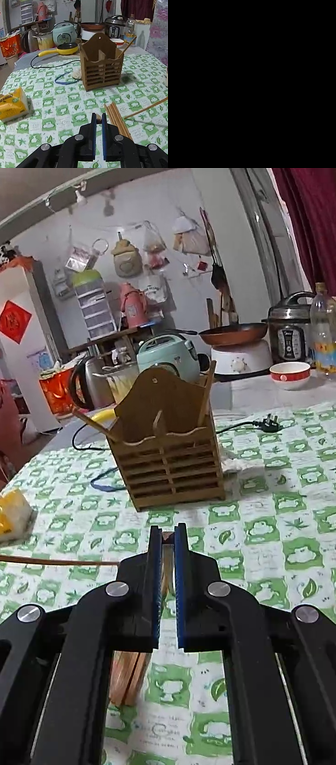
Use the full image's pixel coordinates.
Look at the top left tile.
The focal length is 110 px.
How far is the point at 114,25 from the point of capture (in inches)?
34.64

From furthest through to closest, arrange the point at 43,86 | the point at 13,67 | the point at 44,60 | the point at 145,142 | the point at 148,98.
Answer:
the point at 13,67 > the point at 44,60 > the point at 43,86 > the point at 148,98 > the point at 145,142

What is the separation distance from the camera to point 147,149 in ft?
0.18

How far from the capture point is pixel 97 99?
36.9 cm

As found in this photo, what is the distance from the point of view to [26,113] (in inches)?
12.68

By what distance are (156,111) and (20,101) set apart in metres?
0.45

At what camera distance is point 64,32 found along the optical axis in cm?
82.0

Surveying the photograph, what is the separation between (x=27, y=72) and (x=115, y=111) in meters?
0.50

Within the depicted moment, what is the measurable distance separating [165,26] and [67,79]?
755mm

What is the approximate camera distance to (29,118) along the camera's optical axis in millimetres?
312

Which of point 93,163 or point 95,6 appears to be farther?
point 95,6

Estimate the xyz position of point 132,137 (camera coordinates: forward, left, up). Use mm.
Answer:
(244, -126, -144)

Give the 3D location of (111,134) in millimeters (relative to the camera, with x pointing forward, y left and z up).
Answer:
(81, -22, -42)

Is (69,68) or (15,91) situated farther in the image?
(69,68)

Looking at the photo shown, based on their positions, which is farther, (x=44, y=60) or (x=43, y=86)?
(x=44, y=60)

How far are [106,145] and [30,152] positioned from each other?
26.0cm

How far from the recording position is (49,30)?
1.92 metres

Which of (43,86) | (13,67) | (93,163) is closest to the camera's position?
(93,163)

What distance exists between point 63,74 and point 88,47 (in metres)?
0.19

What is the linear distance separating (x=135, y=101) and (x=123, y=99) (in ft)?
0.16

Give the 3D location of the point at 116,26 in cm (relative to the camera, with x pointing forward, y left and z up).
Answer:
(87.5, -27.7, 54.2)

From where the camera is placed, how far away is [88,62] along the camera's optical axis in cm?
33.9

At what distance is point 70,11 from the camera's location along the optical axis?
2000 mm
